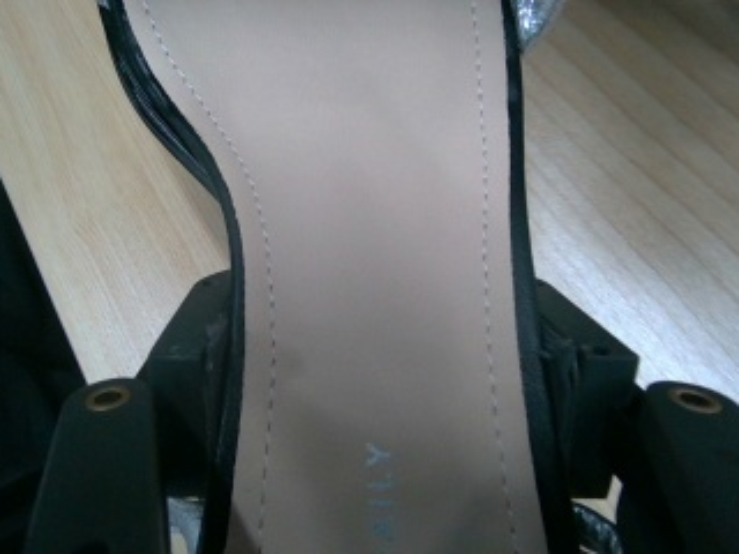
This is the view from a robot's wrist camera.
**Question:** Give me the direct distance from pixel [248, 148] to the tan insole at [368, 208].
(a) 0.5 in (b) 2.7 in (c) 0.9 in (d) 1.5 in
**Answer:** (c)

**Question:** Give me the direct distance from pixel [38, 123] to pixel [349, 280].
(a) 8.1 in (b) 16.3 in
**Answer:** (a)

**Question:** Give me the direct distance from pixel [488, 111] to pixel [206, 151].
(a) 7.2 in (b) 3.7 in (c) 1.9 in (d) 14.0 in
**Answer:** (c)

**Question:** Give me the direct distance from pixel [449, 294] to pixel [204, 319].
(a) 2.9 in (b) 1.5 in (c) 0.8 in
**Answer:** (b)

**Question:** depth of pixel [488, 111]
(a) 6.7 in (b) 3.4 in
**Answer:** (b)

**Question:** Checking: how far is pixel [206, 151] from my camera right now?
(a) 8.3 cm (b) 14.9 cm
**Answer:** (a)

